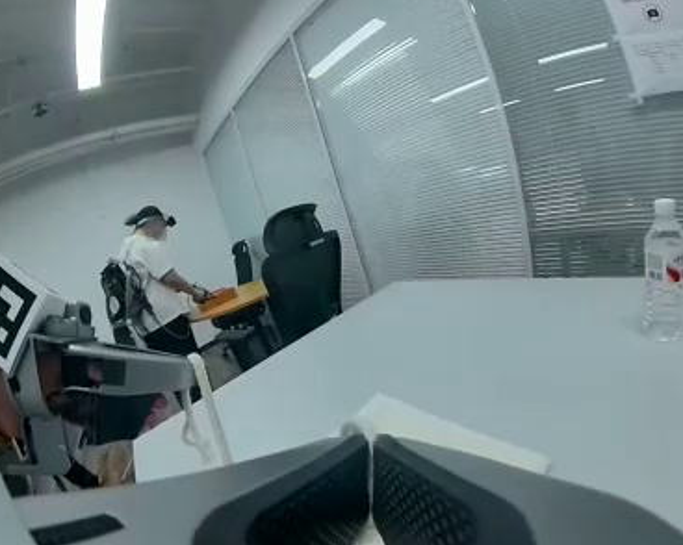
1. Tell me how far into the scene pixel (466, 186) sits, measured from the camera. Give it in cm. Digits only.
123.0
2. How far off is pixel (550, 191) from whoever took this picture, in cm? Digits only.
96.1
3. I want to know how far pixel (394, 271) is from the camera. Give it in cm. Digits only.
175.2
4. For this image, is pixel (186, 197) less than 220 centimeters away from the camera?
no
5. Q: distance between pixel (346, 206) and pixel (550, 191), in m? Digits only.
1.214
